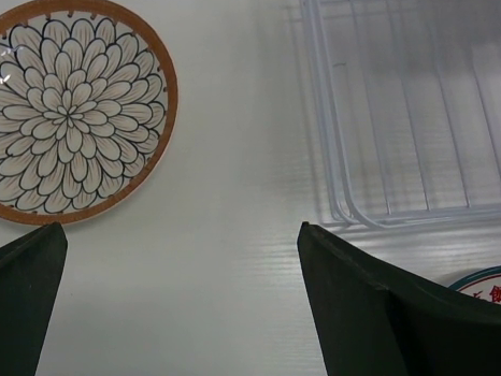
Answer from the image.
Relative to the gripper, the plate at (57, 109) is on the left.
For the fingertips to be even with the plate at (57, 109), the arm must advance 20.9cm.
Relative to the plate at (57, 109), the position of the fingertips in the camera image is lower.
